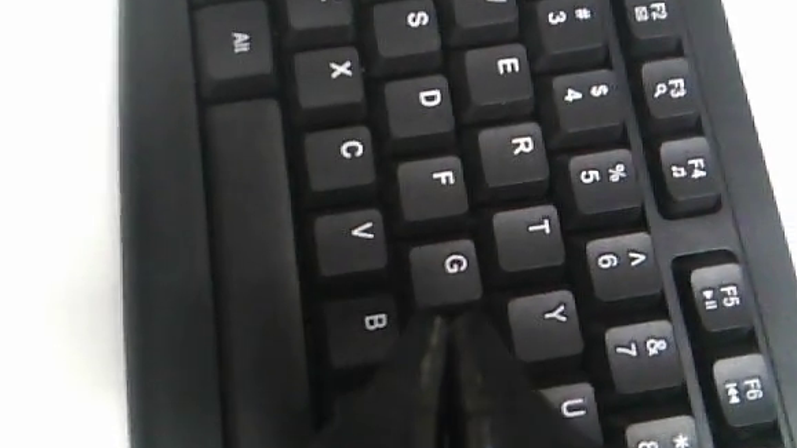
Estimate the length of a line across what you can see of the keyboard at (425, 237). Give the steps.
Actual span ≈ 14.5 cm
Edges: (124, 237), (783, 237)
Span in pixels = 783 - 124 = 659 px
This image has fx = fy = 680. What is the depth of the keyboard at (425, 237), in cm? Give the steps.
Distance from the camera = focal length * actual span / span in pixels = 680 * 14.5 / 659 = 15.0 cm
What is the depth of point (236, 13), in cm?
15.6
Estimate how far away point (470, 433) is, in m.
0.078
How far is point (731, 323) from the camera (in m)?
0.144
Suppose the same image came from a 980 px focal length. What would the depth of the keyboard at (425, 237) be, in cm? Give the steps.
Distance from the camera = focal length * actual span / span in pixels = 980 * 14.5 / 659 = 21.6 cm
